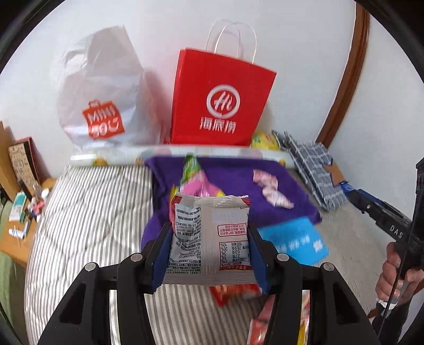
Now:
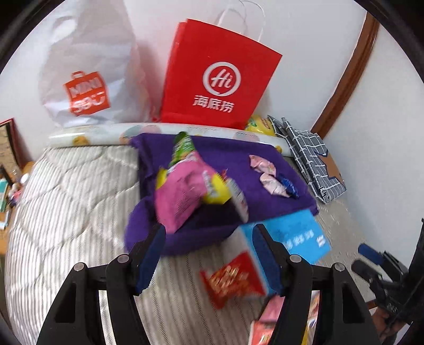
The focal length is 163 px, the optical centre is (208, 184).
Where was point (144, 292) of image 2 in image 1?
[157, 291]
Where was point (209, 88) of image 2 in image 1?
[212, 111]
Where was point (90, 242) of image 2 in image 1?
[110, 247]
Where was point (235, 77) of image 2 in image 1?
[235, 98]
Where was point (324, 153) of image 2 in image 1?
[328, 162]
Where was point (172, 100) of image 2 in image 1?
[180, 124]
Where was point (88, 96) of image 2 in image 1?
[104, 122]
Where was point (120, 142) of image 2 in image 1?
[135, 163]
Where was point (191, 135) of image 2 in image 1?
[198, 157]
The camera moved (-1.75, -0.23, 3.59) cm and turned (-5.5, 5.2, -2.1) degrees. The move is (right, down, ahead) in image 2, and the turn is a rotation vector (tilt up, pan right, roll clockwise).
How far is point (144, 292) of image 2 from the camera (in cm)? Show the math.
Match in image 1: (157, 291)
Lens distortion: too large to triangulate
Depth ≈ 14.3 cm
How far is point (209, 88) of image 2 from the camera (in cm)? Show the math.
Match in image 1: (212, 111)
Lens distortion: too large to triangulate
Depth ≈ 31.5 cm
